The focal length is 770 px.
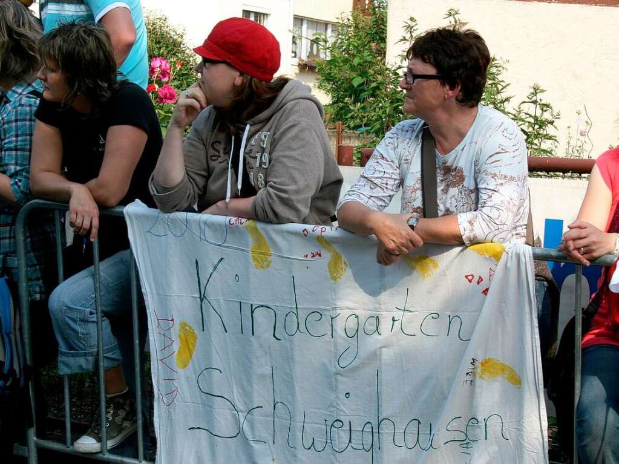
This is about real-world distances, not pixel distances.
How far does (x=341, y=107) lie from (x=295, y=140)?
6.17 metres

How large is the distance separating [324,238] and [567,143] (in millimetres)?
7319

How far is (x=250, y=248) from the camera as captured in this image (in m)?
3.20

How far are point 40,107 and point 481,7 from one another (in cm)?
822

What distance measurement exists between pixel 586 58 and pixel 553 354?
8.35 meters

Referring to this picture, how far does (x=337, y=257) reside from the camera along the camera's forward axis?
10.0ft

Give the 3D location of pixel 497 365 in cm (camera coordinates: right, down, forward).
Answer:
(69, 49, 283)

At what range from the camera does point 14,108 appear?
377 cm

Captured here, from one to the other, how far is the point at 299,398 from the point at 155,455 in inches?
38.4

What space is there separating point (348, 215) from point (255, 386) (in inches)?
32.6

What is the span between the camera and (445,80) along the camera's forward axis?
3.05 metres

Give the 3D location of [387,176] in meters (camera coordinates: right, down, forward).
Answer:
(0.33, -0.23, 3.23)

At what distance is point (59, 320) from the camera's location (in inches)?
134

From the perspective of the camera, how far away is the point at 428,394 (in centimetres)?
295

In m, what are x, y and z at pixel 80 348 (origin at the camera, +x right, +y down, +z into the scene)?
(-1.02, 0.52, 3.44)

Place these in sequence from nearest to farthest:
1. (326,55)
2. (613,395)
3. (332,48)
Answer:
(613,395) → (332,48) → (326,55)

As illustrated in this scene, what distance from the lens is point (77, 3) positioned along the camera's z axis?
4.14 meters

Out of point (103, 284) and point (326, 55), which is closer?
point (103, 284)

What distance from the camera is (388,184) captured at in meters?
3.24

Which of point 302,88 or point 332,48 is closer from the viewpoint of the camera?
point 302,88

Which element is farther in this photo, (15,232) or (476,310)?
(15,232)

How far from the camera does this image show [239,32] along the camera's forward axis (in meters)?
3.31

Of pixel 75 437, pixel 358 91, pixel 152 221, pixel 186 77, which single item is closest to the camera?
pixel 152 221
